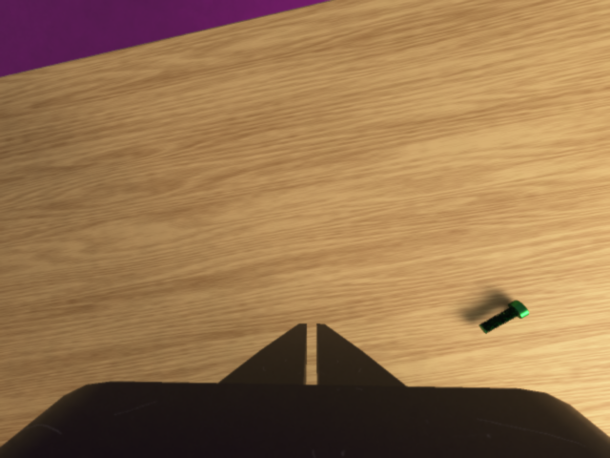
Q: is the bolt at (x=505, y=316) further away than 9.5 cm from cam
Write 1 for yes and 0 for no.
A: 1
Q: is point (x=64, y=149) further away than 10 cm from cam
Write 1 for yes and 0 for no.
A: 1
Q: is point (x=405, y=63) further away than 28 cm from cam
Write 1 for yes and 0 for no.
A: 0
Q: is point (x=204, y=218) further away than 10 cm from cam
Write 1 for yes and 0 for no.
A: 1
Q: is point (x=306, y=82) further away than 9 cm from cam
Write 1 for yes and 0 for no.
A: 1
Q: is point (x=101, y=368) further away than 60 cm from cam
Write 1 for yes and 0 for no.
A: 0
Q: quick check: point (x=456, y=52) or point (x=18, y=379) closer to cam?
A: point (x=456, y=52)
